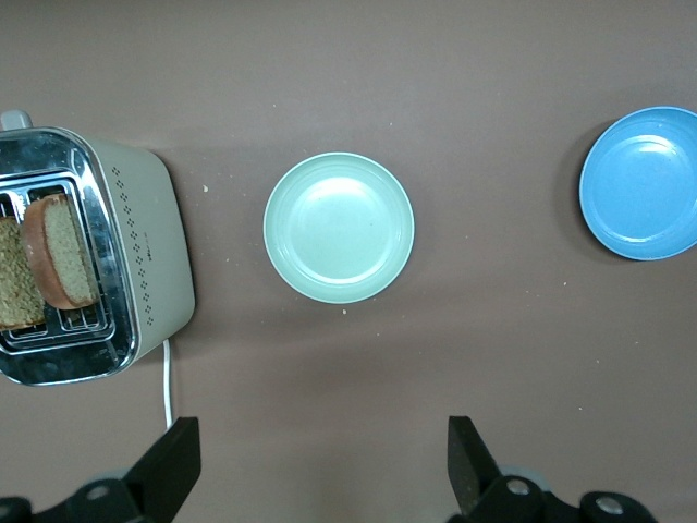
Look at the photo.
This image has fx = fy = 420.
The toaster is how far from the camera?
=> About 41.9 centimeters.
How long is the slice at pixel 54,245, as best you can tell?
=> About 10.1 centimeters.
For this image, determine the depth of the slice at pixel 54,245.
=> About 36.5 centimeters.
